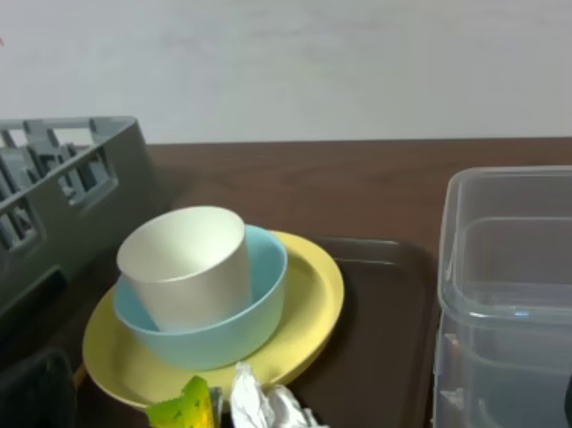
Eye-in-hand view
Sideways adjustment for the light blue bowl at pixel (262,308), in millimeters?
left: 33 mm
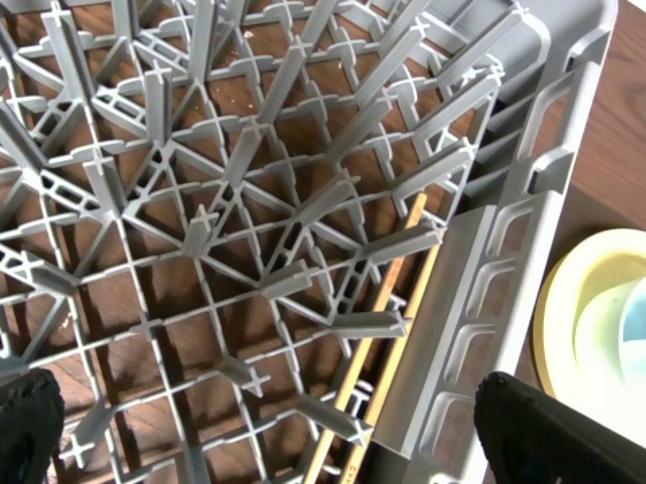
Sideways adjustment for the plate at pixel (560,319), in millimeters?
right: 217 mm
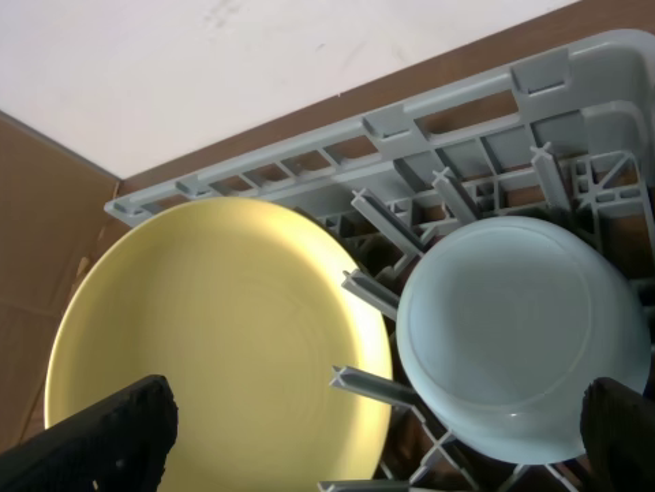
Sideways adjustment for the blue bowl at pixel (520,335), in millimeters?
right: 61 mm
